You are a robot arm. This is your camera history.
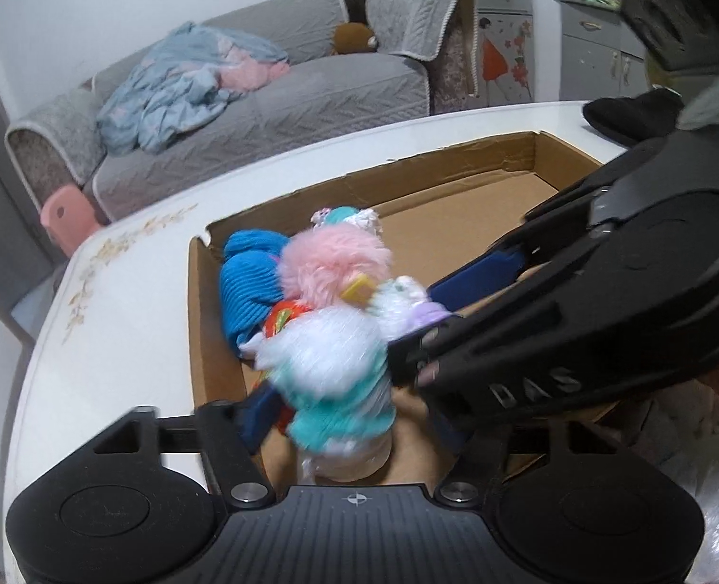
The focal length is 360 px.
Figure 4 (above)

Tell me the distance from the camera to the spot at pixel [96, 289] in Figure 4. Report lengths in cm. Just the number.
31.4
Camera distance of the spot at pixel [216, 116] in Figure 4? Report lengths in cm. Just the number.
96.5
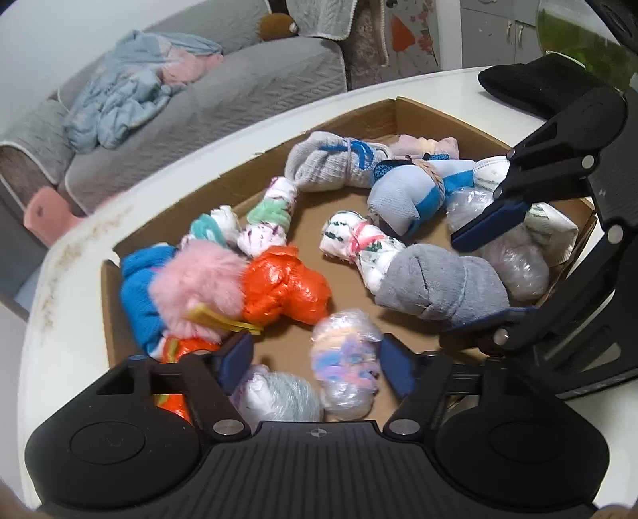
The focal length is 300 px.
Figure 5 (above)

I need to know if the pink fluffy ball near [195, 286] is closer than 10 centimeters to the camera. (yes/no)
no
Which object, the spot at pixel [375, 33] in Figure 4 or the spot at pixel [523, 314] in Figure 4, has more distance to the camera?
spot at pixel [375, 33] in Figure 4
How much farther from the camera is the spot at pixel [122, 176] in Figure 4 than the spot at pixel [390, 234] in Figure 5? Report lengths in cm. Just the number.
68.9
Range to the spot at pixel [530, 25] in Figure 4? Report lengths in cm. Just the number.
115.2
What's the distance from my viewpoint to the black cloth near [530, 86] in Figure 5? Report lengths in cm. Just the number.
27.2
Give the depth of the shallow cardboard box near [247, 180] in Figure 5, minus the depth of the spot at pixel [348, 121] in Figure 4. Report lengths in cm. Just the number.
-79.2
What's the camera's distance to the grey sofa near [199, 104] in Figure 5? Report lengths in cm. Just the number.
85.7
